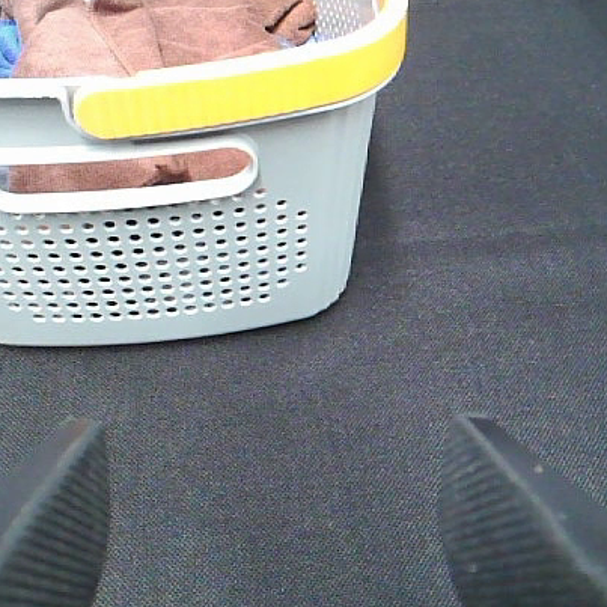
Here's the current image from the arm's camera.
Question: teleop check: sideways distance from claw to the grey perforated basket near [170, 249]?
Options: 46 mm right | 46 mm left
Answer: 46 mm left

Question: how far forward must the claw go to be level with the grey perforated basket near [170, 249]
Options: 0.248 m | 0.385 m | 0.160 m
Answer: 0.248 m

